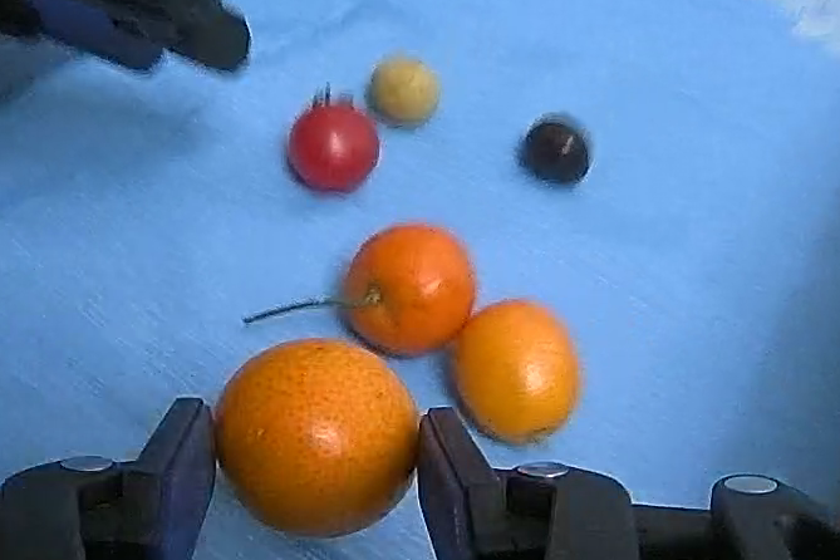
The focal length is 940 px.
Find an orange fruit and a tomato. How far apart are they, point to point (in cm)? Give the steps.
Orange fruit: at (315, 426), depth ≈ 12.9 cm
Tomato: at (337, 142), depth ≈ 31.7 cm
Gap across the image ≈ 5.3 cm
Depth gap = 31.7 - 12.9 = 18.8 cm
Distance = √(gap across the image² + depth gap²) = √(5.3² + 18.8²) = 19.5 cm
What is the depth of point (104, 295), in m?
0.281
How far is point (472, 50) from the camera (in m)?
0.397
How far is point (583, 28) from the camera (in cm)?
41.8
